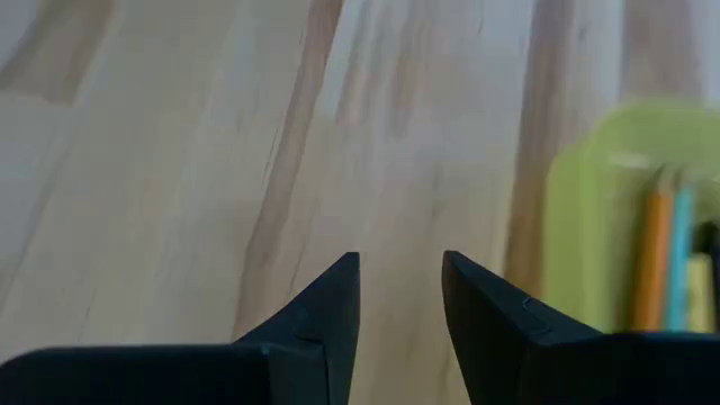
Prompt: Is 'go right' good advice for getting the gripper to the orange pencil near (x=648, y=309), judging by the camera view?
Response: yes

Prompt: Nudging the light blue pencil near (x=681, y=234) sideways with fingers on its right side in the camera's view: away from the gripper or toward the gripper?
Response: toward the gripper

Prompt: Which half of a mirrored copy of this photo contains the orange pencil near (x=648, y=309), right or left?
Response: left

